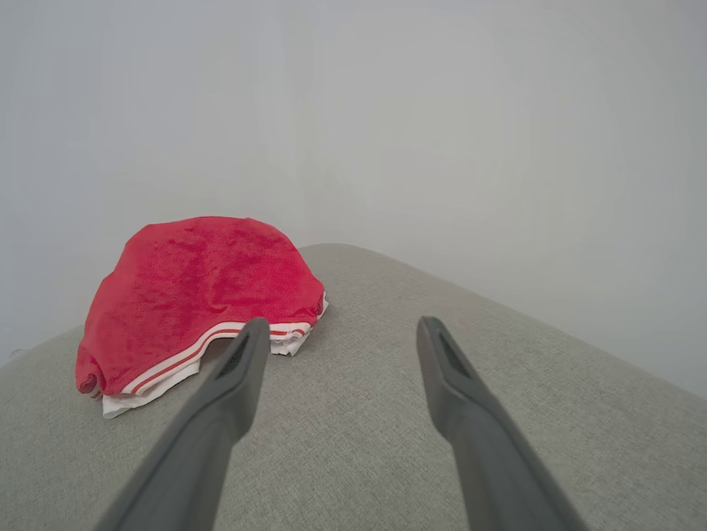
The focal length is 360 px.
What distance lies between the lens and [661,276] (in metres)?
0.386

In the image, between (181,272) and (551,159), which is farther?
(551,159)

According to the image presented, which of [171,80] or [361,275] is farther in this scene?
[171,80]

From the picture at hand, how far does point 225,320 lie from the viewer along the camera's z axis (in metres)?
0.330

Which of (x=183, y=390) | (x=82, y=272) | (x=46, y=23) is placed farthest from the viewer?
(x=82, y=272)

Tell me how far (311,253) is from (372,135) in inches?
9.29

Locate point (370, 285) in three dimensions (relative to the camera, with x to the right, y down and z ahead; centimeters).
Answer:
(2.0, 2.5, 45.0)

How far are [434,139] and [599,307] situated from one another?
11.95 inches

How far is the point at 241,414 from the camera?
0.269 feet

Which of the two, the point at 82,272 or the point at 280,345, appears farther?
the point at 82,272

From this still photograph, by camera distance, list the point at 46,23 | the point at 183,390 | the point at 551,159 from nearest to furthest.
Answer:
the point at 183,390, the point at 551,159, the point at 46,23

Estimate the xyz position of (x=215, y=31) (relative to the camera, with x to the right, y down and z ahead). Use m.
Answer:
(-0.289, -0.491, 0.739)

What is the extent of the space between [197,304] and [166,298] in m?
0.028

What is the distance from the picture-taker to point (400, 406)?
280 mm

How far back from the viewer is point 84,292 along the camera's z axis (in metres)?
0.790

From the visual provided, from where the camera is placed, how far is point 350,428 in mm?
263

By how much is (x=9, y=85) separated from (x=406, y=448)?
863 mm

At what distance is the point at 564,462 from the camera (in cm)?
24.1

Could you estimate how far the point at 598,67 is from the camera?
1.210 feet

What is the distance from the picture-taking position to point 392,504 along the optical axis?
0.707ft

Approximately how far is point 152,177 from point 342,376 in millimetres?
712

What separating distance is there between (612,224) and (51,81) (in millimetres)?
919

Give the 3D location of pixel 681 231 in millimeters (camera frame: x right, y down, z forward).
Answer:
(319, -33, 362)
